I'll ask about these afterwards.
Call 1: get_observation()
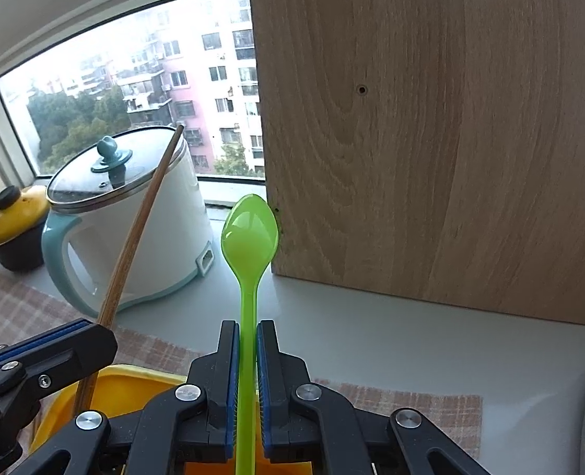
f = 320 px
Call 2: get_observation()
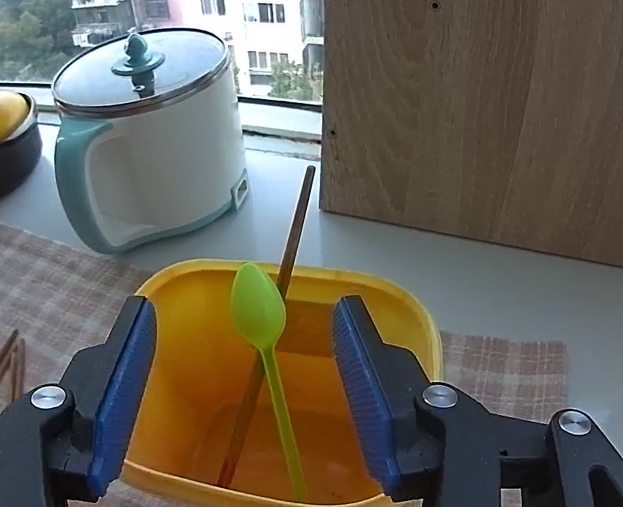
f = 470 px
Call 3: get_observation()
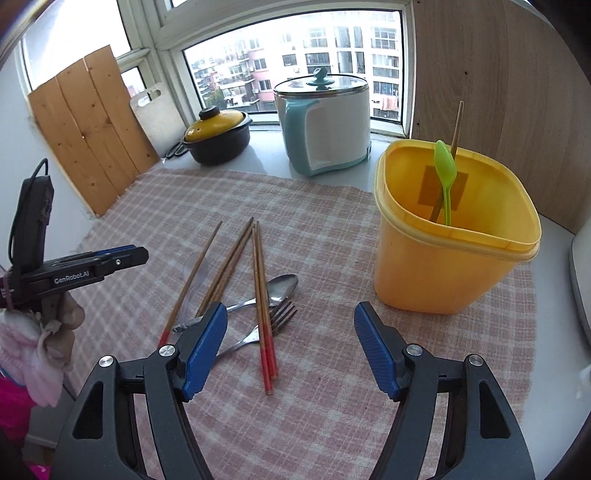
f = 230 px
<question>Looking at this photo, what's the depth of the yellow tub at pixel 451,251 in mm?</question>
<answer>116</answer>
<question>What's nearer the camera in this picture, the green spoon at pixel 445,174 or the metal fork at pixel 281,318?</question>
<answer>green spoon</answer>
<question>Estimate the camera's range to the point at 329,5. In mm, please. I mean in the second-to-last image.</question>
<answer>334</answer>
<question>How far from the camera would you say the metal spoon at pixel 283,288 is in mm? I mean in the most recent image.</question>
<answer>250</answer>
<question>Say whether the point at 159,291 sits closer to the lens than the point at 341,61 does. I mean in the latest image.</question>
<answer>yes</answer>
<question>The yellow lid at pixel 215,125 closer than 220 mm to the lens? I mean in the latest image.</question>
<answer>no</answer>
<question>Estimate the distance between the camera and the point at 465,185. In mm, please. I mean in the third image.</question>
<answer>177</answer>
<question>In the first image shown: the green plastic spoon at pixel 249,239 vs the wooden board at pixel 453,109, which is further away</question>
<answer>wooden board</answer>
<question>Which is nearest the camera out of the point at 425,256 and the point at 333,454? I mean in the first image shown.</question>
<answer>point at 333,454</answer>
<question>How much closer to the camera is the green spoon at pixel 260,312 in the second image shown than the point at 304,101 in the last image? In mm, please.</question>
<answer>65</answer>
